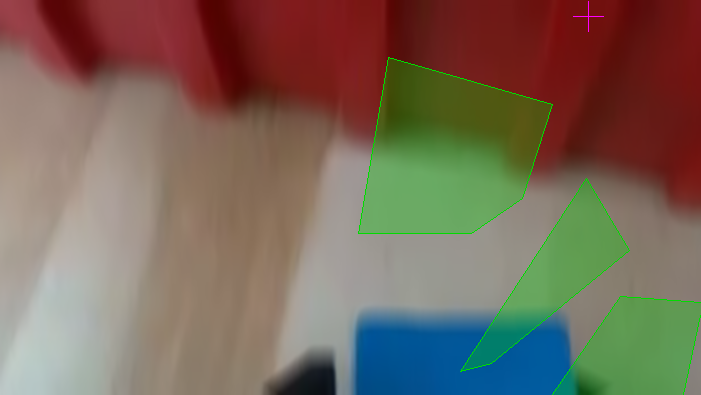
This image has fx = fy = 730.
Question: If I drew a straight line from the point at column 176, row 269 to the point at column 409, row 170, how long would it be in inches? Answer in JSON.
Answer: {"estimate_in": 1.9}

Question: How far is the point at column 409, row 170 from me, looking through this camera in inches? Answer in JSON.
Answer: {"estimate_in": 5.7}

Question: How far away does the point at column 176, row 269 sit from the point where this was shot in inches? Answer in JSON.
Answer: {"estimate_in": 5.3}

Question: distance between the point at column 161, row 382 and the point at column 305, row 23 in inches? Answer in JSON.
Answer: {"estimate_in": 2.6}

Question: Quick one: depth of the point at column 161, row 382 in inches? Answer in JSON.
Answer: {"estimate_in": 4.9}

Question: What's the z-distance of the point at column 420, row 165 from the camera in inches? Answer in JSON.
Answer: {"estimate_in": 5.7}

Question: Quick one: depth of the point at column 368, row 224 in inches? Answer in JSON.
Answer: {"estimate_in": 5.5}

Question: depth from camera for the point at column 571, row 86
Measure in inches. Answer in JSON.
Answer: {"estimate_in": 4.5}

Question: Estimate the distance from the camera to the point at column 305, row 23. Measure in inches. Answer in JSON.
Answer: {"estimate_in": 4.9}

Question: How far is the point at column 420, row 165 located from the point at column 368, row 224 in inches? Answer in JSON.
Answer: {"estimate_in": 0.6}

